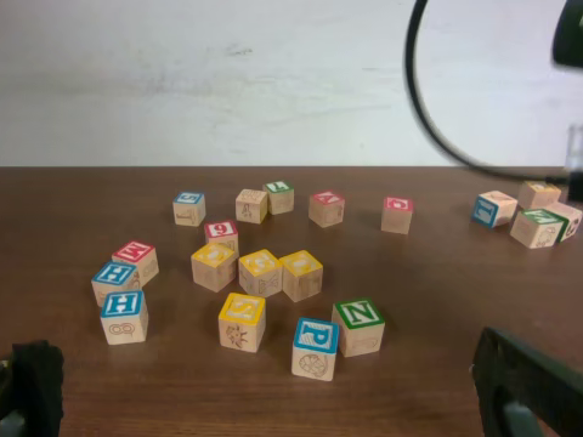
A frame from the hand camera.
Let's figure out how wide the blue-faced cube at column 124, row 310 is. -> Roughly 34 millimeters.
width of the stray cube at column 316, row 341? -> Roughly 29 millimeters.
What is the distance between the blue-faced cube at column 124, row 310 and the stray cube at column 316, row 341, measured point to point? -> Roughly 148 millimeters.
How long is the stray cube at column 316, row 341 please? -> Roughly 41 millimeters.
